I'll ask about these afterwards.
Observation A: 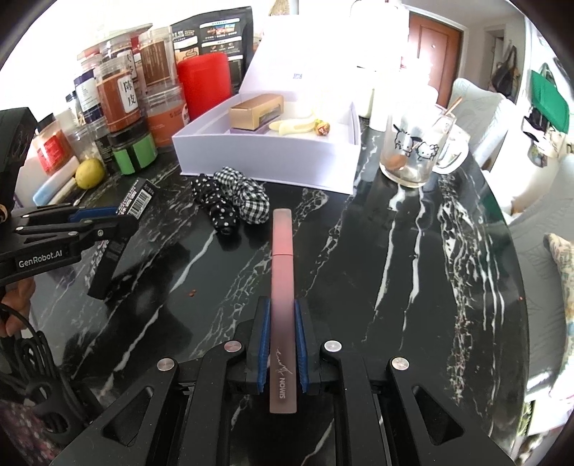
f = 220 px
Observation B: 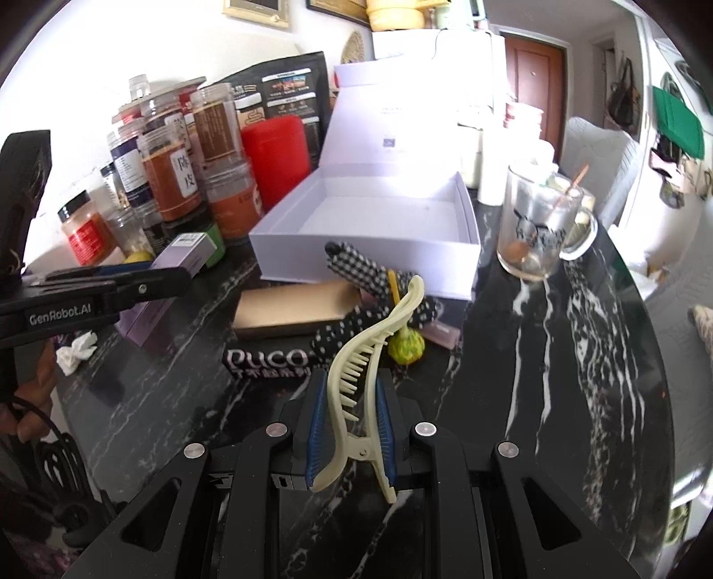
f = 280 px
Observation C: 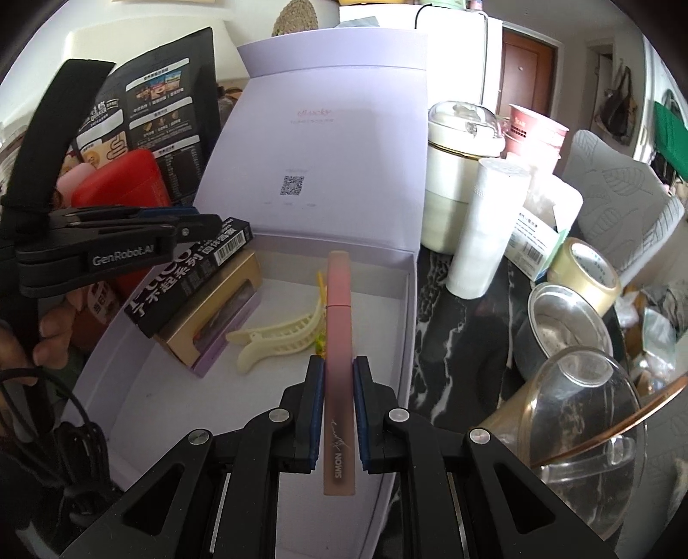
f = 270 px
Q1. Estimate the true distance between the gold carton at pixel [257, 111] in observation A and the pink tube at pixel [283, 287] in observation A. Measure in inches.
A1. 11.0 inches.

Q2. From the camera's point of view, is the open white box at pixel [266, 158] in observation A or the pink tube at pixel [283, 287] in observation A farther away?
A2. The open white box.

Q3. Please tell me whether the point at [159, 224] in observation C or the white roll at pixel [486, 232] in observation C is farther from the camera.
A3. The white roll at pixel [486, 232] in observation C.

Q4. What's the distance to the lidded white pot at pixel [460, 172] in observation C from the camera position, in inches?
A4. 7.9 inches.

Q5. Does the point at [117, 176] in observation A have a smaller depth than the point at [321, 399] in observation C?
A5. No.

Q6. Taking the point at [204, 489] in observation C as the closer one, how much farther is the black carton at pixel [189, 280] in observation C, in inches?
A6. 4.4 inches.

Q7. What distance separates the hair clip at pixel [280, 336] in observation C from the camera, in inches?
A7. 7.5 inches.

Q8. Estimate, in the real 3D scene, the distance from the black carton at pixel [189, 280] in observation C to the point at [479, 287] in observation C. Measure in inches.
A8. 9.6 inches.

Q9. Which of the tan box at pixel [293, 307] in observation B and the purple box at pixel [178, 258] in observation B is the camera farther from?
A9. The tan box.

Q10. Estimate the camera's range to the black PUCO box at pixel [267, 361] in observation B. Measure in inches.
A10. 7.4 inches.

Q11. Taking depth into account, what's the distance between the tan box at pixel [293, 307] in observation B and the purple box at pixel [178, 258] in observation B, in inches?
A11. 3.7 inches.

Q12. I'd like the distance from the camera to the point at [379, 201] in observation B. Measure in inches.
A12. 15.8 inches.

